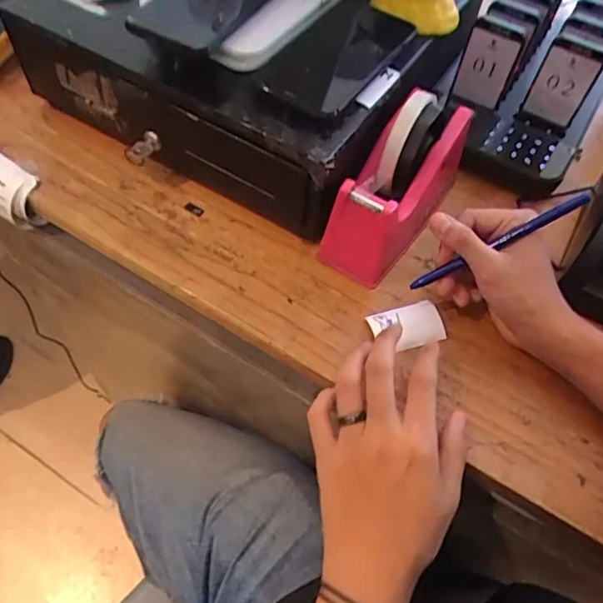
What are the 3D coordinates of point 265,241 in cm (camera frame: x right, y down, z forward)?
(-3.1, -5.2, 45.1)

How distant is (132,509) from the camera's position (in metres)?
0.544

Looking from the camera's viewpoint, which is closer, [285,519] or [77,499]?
[285,519]

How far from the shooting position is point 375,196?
383mm

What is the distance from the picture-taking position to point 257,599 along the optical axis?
1.429 ft

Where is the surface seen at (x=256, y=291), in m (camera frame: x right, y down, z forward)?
(-0.036, -0.008, 0.425)

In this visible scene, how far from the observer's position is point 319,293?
0.430 metres

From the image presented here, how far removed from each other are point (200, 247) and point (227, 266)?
31mm

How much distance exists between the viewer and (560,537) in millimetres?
394

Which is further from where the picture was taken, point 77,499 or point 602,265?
point 77,499

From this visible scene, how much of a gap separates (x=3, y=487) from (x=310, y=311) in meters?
1.100

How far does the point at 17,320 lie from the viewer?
4.493 feet

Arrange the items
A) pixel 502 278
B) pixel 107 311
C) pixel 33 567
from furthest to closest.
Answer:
pixel 33 567, pixel 107 311, pixel 502 278

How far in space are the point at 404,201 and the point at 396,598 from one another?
0.905 ft

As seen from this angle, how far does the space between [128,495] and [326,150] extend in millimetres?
410

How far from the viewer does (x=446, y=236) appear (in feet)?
1.245

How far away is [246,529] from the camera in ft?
1.511

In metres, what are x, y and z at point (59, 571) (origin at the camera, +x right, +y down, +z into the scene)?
(-0.493, 0.551, 1.070)

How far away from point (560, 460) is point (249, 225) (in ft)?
0.997

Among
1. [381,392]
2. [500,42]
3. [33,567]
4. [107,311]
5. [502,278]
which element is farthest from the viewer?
[33,567]

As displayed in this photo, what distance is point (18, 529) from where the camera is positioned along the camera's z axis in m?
1.139

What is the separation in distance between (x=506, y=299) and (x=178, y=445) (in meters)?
0.361
